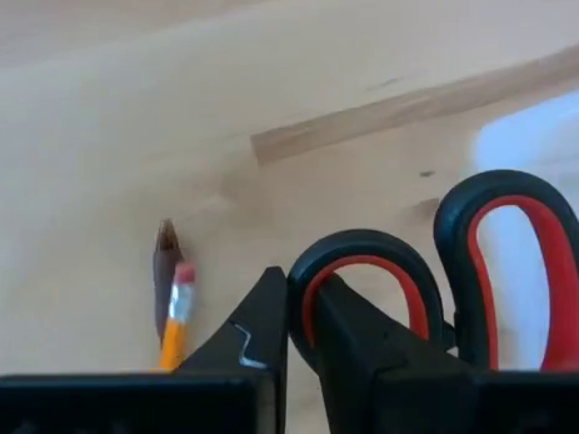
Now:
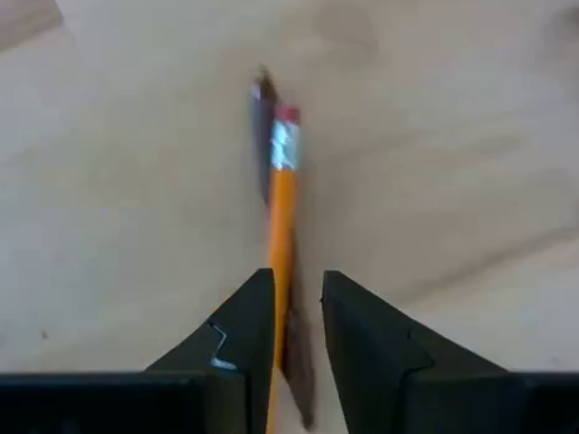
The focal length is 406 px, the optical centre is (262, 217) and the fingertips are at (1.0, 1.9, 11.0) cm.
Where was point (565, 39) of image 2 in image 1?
[410, 226]
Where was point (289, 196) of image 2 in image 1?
[179, 342]
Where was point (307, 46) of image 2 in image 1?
[207, 203]
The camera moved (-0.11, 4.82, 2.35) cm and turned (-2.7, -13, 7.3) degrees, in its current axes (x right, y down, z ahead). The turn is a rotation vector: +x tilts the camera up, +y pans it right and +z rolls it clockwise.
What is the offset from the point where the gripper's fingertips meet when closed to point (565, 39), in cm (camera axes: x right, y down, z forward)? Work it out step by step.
In image 1: (410, 226)
Lens distortion: small
Corrected for the turn = (410, 226) rotated by (2.7, 13, -7.3) degrees = (525, 179)
Shift in y = 179 - 39 = 140 px
Pixels from centre = 179 - 217 = -38 px
Depth = (focal length * move down - pixels from centre * move ahead) / shift = (406 * 4.82 - (-38) * 2.35) / 140 = (1956.92 - (-89.3)) / 140 = 2046.22 / 140 = 14.6 cm
Right of the camera ≈ 11.1 cm
Down from the camera ≈ -6.5 cm
Offset = (right, down, depth) - fingertips = (11.1, -6.5, 14.6) - (1.0, 1.9, 11.0) = (10.1, -8.4, 3.6) cm
Between the fingers? no
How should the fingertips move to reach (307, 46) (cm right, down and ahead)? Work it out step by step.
In image 1: (207, 203)
Lens distortion: small
Corrected for the turn = (207, 203) rotated by (2.7, 13, -7.3) degrees = (297, 185)
Shift in y = 185 - 46 = 139 px
Pixels from centre = 185 - 217 = -32 px
Depth = (focal length * move down - pixels from centre * move ahead) / shift = (406 * 4.82 - (-32) * 2.35) / 139 = (1956.92 - (-75.2)) / 139 = 2032.12 / 139 = 14.6 cm
Right of the camera = (x - centre x) * depth / focal length = (307 - 262) * 14.6 / 406 = 1.6 cm
Down from the camera = (y - centre y) * depth / focal length = (46 - 217) * 14.6 / 406 = -6.1 cm
Offset = (right, down, depth) - fingertips = (1.6, -6.1, 14.6) - (1.0, 1.9, 11.0) = (0.6, -8.0, 3.6) cm
Between the fingers? no
